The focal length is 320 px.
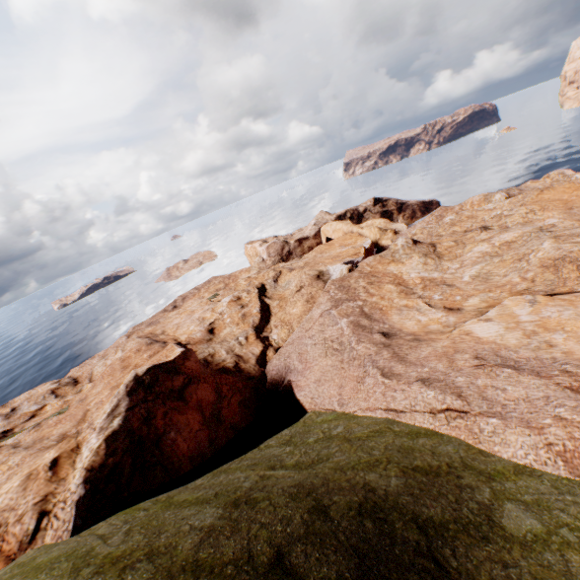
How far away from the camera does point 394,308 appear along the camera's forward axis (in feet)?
97.4

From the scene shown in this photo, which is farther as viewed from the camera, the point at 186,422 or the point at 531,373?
the point at 186,422

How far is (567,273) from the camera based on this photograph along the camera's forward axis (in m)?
24.0

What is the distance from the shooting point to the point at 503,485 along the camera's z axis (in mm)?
12648

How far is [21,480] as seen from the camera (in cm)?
1400

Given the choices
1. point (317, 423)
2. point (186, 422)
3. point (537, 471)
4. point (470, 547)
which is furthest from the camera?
point (317, 423)

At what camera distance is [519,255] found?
94.4 feet

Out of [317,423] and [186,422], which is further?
[317,423]

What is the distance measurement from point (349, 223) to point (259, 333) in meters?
41.2

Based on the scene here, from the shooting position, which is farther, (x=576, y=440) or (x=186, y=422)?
(x=186, y=422)

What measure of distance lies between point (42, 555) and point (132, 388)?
9.16 m

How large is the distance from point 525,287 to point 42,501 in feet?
109

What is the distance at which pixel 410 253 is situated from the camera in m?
39.1

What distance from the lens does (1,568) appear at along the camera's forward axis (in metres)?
11.6

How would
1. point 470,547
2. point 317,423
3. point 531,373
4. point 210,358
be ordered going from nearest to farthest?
1. point 470,547
2. point 531,373
3. point 317,423
4. point 210,358

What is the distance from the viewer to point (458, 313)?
26.3 metres

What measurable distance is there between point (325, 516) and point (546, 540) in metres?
7.20

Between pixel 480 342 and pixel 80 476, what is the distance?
75.9ft

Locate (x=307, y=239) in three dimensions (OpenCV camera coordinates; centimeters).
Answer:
(408, -1202, 7638)

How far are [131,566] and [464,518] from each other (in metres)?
10.8

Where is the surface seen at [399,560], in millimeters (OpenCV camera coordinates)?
(3197, 7910, 9034)

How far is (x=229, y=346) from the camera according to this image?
36932mm

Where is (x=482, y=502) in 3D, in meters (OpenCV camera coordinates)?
(7.30, 8.08, 11.86)
